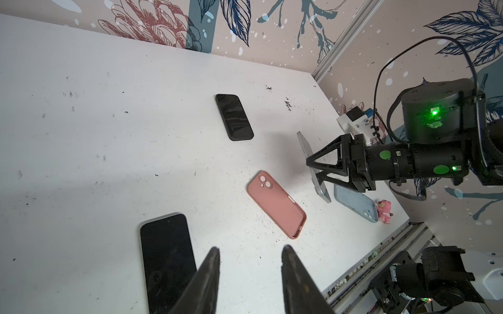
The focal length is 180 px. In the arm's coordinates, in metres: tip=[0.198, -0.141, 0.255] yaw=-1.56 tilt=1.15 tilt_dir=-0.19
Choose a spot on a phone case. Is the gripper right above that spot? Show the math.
Phone case: pixel (266, 192)
Spot straight below the gripper: (184, 281)
Offset right in the image: about 0.153 m
Offset up in the image: about 0.164 m
Image right, in the arm's axes = (cos(yaw), sin(yaw)) = (cos(-1.56), sin(-1.56)) = (0.011, -1.000)
Image up, in the arm's axes = (-sin(yaw), cos(yaw)) = (1.000, 0.011)
Move = offset right * image right + offset up * image up = 0.153 * (0.011, -1.000) + 0.164 * (1.000, 0.011) = (0.166, -0.151) m
Goal = tip + move = (0.198, -0.141) + (0.166, -0.151) = (0.364, -0.292) m
Length of the move = sqrt(0.166^2 + (-0.151)^2) = 0.224 m
Lined up (within 0.02 m)? 0.224 >= 0.02, so no
